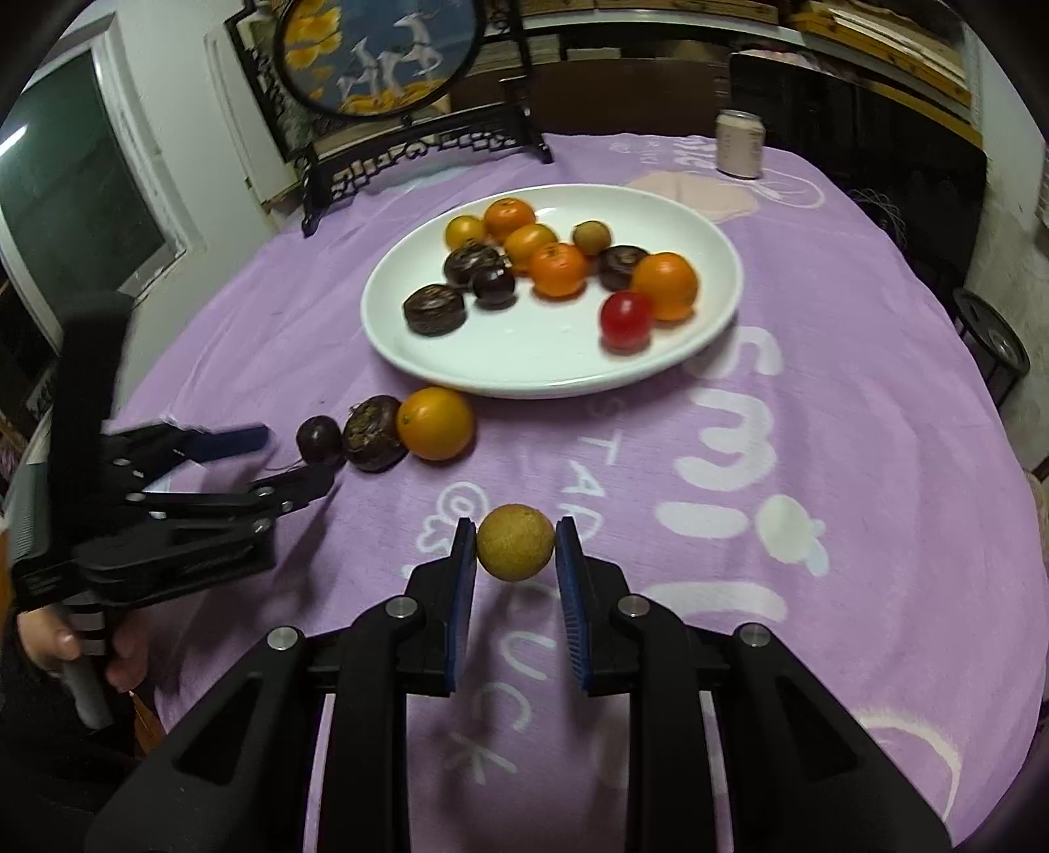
Before I pick it up, is the orange at (435, 418) wider than 20 mm?
A) Yes
B) No
A
Estimate depth: the plate at (537, 348).
A) 682 mm
B) 136 mm
C) 398 mm
D) 233 mm
D
closer to camera: the pale can at (741, 131) or the purple cloth at (821, 478)?
A) the purple cloth
B) the pale can
A
